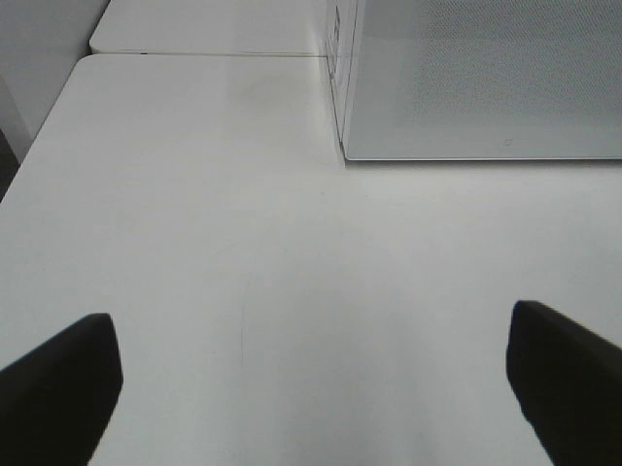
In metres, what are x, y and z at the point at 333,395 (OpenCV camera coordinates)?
(0.019, 0.141, 0.369)

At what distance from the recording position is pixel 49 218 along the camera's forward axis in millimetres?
480

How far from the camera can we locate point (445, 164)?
55.7 centimetres

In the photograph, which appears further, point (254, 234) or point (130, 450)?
point (254, 234)

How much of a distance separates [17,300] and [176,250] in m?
0.137

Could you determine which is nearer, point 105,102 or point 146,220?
point 146,220

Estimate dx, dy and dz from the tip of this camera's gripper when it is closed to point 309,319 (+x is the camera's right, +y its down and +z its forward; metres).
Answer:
(0.000, 0.061, 0.292)

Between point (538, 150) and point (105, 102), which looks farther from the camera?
point (105, 102)

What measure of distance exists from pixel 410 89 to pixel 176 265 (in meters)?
0.281

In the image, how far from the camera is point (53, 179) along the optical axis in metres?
0.518

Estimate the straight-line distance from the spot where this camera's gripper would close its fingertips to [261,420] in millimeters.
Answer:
265

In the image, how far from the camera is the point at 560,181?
21.47 inches

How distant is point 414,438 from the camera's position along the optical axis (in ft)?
1.147

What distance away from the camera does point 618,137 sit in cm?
53.6

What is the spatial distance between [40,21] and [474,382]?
0.604 m

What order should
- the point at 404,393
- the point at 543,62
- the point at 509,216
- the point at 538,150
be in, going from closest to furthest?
the point at 404,393 < the point at 543,62 < the point at 509,216 < the point at 538,150

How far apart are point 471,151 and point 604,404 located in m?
0.484

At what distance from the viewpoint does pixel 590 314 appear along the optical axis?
16.85 inches

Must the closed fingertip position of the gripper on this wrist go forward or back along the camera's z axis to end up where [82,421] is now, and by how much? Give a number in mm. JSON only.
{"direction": "back", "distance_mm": 18}

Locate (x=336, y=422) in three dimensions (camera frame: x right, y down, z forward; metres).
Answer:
(0.020, 0.155, 0.355)

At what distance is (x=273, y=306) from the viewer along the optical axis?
0.421 meters

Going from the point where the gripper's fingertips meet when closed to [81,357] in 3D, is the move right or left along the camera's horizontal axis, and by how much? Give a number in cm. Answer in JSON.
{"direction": "left", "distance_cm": 4.8}

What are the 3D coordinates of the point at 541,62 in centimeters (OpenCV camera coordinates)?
(22.0, -14.1, 45.7)

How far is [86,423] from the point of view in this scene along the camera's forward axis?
0.104 m

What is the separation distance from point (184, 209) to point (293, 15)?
45.5cm

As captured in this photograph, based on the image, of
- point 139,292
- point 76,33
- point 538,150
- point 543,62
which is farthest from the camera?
point 76,33

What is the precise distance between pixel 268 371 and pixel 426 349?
0.131 meters
